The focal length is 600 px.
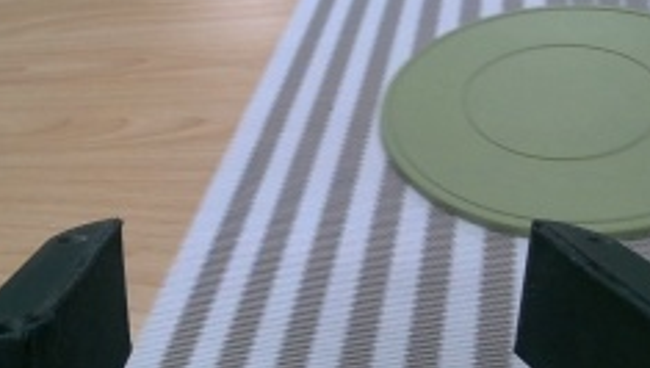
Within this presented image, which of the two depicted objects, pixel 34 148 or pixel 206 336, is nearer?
pixel 206 336

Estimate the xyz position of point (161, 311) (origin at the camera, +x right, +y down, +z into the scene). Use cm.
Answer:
(-6.7, 5.2, 24.1)

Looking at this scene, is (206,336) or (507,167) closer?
(206,336)

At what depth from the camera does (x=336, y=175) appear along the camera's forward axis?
0.918 feet

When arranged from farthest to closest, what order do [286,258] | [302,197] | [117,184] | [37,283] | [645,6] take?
[645,6] → [117,184] → [302,197] → [286,258] → [37,283]

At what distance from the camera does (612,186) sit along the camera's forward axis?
24.2 centimetres

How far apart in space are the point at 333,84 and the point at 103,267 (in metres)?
0.257

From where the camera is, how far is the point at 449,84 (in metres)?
0.305

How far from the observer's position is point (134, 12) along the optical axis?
0.446m

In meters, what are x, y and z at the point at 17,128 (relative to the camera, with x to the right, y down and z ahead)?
(-0.191, -0.034, 0.361)

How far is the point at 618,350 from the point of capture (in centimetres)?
7.6

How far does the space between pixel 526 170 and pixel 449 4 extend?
15.1 cm

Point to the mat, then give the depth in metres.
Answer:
(355, 347), 0.214 metres

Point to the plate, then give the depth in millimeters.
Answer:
(582, 120), 271 millimeters

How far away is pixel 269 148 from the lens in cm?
30.3

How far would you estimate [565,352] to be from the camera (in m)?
0.087

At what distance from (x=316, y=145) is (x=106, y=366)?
0.219 meters

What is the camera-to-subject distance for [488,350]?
20.5 cm

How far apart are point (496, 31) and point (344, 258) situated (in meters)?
0.163
